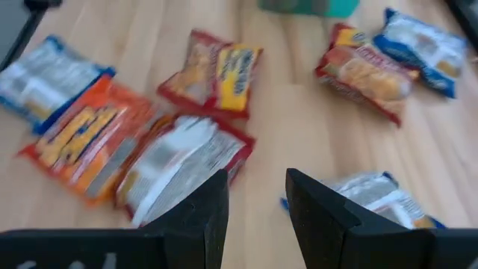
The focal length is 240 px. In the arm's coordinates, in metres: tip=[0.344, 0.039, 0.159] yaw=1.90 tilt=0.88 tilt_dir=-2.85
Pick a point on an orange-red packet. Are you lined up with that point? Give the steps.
Orange-red packet: at (85, 146)
Spot straight below the gripper: (241, 233)
Error right in the image ≈ -0.169 m
Error up in the image ≈ 0.081 m
Image right, in the arm's axes = (cos(yaw), sin(yaw)) = (cos(1.90), sin(1.90)) = (-0.323, 0.946)
Image up, in the arm's axes = (-sin(yaw), cos(yaw)) = (-0.946, -0.323)
Move = error right · image right + error up · image up = -0.169 · (-0.323, 0.946) + 0.081 · (-0.946, -0.323) = (-0.022, -0.186) m
Target = tip + move = (0.344, 0.039) + (-0.022, -0.186) = (0.322, -0.147) m
Distance to move = √((-0.022)² + (-0.186)²) = 0.187 m
Lined up (within 0.02 m)? 0.187 ≥ 0.02, so no
